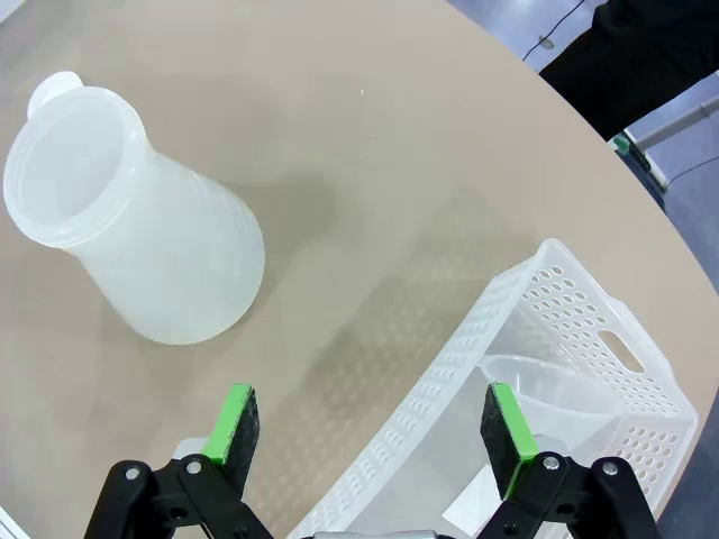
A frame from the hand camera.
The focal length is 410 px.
In this picture, how far from the camera is the flask seen at column 145, row 237? Measure in cm. Number only.
11.7
what depth is the spot at pixel column 416, row 339 at
Measure in cm. Number only.
27.0
Could you figure out which of the spot at pixel column 243, row 448 and the spot at pixel column 171, row 66 is farther away?
spot at pixel column 171, row 66
